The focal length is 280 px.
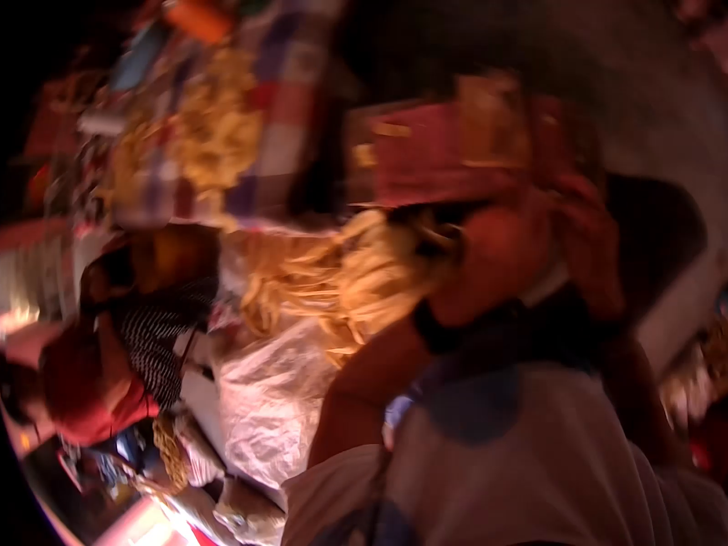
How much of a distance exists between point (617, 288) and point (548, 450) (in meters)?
0.181

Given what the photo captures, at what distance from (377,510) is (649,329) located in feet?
1.165

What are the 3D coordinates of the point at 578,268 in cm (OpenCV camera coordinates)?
(20.5, -0.8, 21.4)

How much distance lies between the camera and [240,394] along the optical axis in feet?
2.495

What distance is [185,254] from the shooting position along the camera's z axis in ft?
2.890

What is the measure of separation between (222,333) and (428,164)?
850 mm

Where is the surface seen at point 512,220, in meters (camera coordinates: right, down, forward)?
(0.132, -0.050, 0.225)

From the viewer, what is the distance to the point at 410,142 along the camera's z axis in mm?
360

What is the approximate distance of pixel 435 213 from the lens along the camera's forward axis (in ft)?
1.383

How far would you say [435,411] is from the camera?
0.243 m

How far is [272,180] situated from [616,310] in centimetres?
46.2

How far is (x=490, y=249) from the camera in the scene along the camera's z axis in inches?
9.28

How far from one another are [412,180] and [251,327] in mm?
606

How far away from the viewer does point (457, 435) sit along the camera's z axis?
202mm

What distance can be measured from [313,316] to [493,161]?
21.72 inches

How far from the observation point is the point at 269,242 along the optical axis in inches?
28.51

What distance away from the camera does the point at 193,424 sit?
122.8 cm

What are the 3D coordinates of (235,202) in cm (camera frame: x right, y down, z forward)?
(-18.9, -10.1, 36.6)
